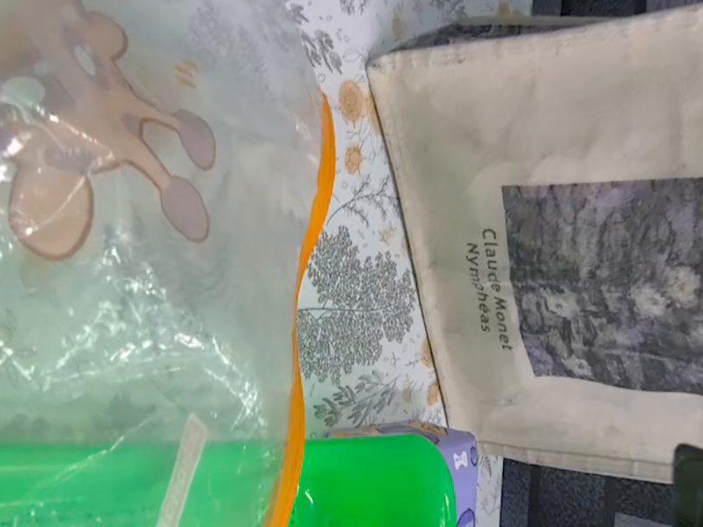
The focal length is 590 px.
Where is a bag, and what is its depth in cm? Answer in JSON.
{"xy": [649, 177], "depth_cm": 37.4}
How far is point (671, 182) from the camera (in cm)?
36.7
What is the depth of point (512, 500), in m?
0.72
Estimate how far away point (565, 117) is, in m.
0.39
